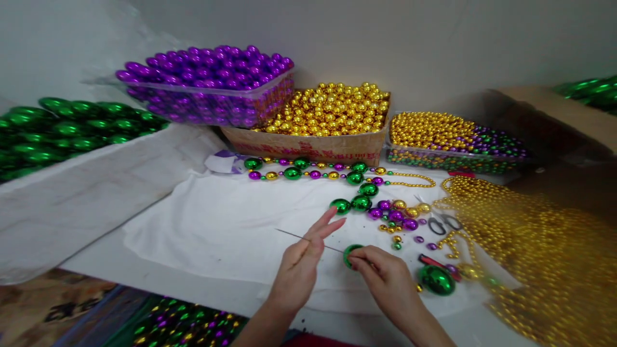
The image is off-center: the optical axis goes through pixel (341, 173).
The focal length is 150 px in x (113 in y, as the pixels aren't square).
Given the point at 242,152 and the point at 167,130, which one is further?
the point at 242,152

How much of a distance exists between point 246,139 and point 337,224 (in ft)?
1.579

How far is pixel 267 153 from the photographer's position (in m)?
0.569

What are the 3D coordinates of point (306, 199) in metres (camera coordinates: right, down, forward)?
(-0.102, 0.101, 0.454)

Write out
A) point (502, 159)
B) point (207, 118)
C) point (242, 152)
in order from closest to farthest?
1. point (207, 118)
2. point (502, 159)
3. point (242, 152)

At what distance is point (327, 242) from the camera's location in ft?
1.214

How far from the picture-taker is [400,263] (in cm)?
21.4

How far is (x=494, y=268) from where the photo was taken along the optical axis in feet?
0.975

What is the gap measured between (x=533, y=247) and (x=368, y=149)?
452mm

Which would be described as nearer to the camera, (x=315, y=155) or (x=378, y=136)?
(x=378, y=136)

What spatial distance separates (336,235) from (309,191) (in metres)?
0.186

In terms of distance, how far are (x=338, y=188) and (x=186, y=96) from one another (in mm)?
476

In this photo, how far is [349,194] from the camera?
46.8 centimetres

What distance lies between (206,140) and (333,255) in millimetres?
622

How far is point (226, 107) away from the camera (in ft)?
1.234

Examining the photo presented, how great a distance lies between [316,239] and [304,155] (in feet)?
1.354

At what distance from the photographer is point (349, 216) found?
16.48 inches

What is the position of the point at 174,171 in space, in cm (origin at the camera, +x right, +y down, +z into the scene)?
(-50.0, -0.8, 46.6)

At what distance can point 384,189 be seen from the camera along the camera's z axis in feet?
1.597

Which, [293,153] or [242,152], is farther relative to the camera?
[242,152]

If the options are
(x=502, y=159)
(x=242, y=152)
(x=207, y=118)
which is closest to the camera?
(x=207, y=118)

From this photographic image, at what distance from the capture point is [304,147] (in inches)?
18.34

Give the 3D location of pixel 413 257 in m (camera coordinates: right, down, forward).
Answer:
(0.160, 0.246, 0.341)
